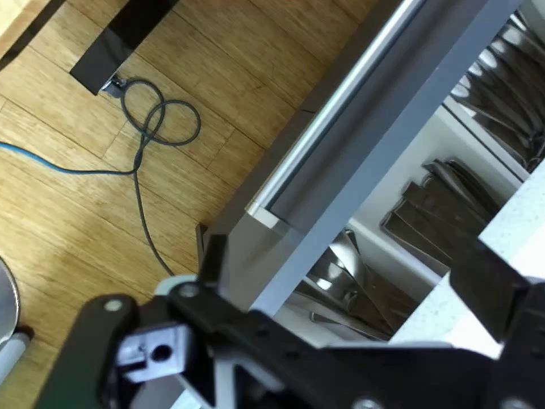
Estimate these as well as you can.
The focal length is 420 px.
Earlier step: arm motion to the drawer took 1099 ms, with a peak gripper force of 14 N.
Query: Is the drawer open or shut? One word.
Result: Open
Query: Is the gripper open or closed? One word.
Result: Open
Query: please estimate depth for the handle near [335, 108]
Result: ~36.4 centimetres
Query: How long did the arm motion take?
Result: 1099 ms
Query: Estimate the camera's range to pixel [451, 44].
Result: ~26.8 centimetres
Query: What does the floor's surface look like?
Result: It has a light brown wood grain with plank lines.
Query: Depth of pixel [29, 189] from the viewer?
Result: ~106.8 centimetres
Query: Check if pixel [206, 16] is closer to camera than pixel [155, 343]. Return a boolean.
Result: false
